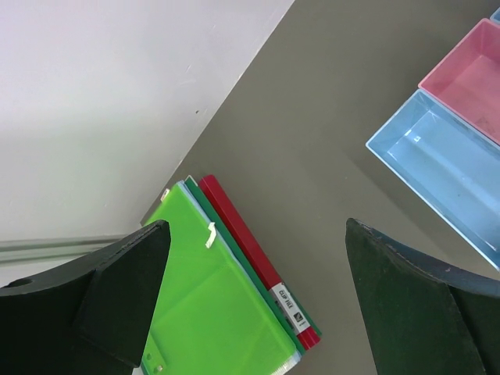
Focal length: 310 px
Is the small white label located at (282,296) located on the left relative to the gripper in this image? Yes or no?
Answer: No.
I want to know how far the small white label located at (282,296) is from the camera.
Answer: 43.8 cm.
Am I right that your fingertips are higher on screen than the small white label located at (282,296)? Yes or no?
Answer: Yes.
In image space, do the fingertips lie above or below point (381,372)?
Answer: Above.
